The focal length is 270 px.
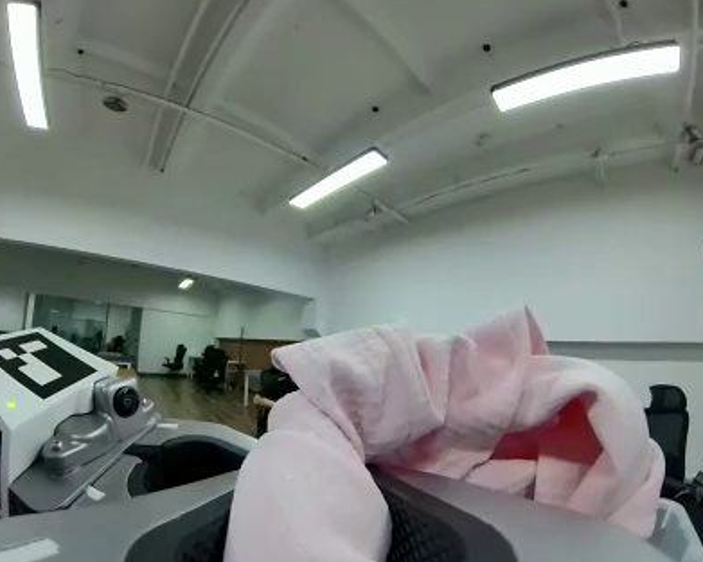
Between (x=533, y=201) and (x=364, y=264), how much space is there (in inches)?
94.63

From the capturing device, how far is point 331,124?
267.5cm

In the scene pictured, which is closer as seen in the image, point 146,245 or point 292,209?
point 146,245

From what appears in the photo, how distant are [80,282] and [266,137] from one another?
4328 millimetres

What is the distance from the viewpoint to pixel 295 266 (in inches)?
172.12

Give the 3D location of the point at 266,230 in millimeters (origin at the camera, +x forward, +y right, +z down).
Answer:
(4078, -1282, -800)

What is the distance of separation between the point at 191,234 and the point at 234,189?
3.124ft

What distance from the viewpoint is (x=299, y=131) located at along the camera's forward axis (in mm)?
2776

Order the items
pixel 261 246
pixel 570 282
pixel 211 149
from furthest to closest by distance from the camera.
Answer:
pixel 261 246
pixel 211 149
pixel 570 282

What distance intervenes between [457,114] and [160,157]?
3.234 meters

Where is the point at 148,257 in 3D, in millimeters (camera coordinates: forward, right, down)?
(2801, -2435, -371)

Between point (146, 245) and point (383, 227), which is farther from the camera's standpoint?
point (383, 227)

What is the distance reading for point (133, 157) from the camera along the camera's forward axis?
9.051 ft

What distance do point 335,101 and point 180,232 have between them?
7.881 feet

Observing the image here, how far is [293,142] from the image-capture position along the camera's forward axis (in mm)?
2904

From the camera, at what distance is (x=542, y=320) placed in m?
2.371

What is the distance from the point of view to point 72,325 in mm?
3488

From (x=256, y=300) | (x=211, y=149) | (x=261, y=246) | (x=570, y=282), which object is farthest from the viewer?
(x=256, y=300)

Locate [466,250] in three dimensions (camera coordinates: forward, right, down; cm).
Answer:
(309.0, 132.4, -37.4)

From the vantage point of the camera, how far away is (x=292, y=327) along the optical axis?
4873mm

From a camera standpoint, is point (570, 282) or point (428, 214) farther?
point (428, 214)

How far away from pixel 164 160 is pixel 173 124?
0.608m

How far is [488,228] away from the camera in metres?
2.959
